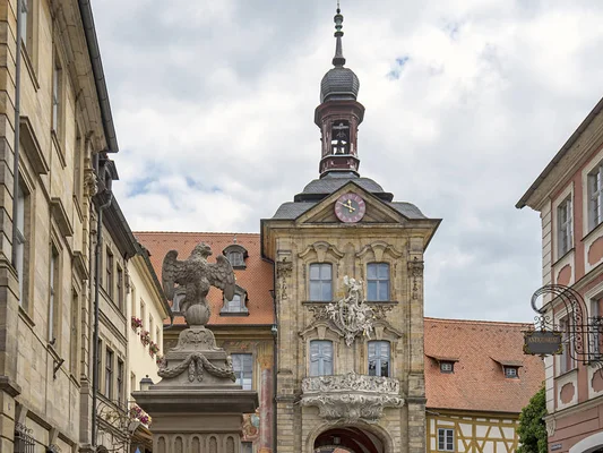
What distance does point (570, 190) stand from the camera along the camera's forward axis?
78.5ft

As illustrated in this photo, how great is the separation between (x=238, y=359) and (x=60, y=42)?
31909 millimetres

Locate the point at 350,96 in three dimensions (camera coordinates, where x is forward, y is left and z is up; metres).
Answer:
(53.52, -2.18, 5.80)

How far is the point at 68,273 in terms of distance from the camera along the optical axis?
68.1ft

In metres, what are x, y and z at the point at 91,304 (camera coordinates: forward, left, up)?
(25.67, 4.51, -1.66)

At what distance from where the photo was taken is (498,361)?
173 feet

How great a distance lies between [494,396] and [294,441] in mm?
9421

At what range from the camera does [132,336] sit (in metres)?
36.3

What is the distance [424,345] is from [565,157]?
30.2 metres

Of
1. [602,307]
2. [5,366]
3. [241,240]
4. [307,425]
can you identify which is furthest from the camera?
[241,240]

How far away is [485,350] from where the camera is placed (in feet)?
176

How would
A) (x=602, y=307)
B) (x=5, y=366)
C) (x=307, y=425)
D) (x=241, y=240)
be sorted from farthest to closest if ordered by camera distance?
(x=241, y=240) → (x=307, y=425) → (x=602, y=307) → (x=5, y=366)

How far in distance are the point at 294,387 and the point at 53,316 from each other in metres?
28.7

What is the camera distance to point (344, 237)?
48678 mm

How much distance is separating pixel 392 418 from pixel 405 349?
2.82 m

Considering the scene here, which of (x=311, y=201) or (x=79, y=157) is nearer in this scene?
(x=79, y=157)

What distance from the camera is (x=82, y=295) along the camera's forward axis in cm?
2310

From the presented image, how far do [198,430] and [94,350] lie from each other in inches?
510

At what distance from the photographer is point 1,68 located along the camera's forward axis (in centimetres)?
1350

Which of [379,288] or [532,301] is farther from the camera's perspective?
[379,288]

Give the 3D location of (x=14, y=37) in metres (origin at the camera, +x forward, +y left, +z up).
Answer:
(14.04, 3.37, 2.21)

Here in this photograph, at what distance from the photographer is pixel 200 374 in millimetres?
13593

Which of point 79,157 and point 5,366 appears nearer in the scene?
point 5,366
